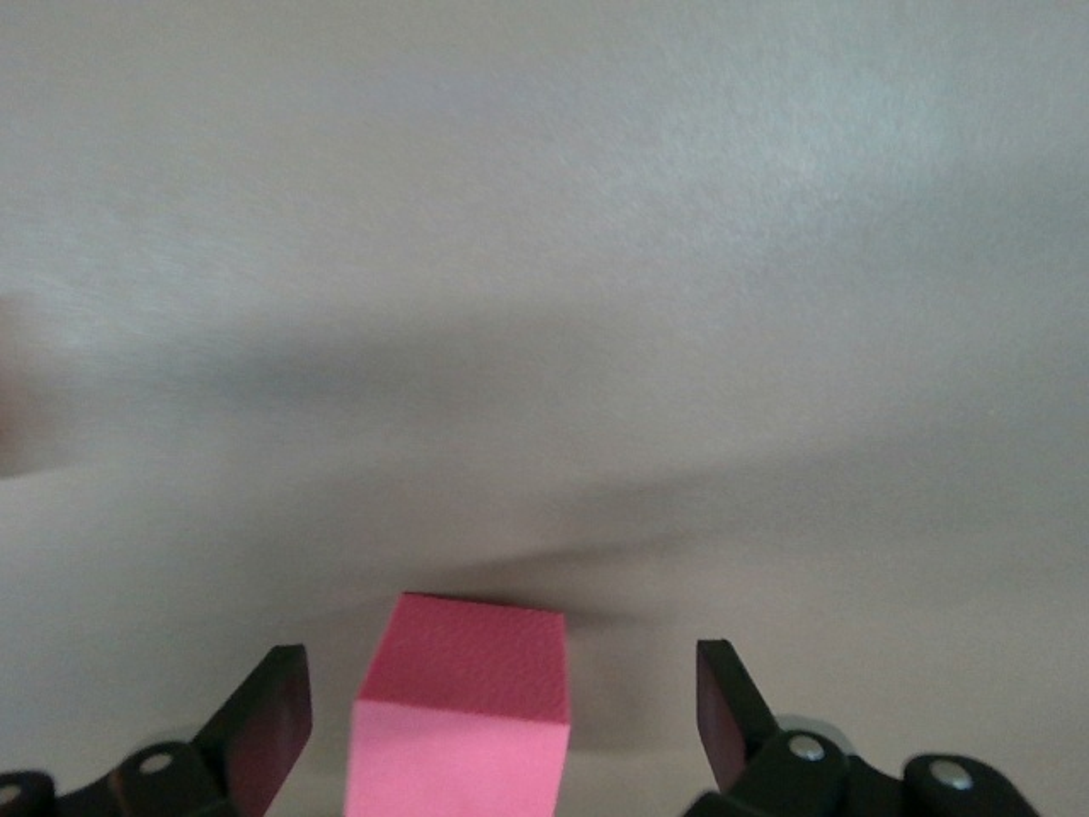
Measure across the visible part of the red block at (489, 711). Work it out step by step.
Physical size ≈ 6.0 cm
Edge pixels: (355, 703), (569, 717)
Size in the image = √((569 − 355)² + (717 − 703)²) = 214 px
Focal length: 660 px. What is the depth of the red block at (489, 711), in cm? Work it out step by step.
Depth = focal length × physical size ÷ size in the image = 660 × 6.0 ÷ 214 = 18.5 cm
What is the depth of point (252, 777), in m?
0.119
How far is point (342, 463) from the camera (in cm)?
22.1
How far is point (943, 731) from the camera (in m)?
0.245
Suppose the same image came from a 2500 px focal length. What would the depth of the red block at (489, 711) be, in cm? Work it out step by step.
Depth = focal length × physical size ÷ size in the image = 2500 × 6.0 ÷ 214 = 70.1 cm
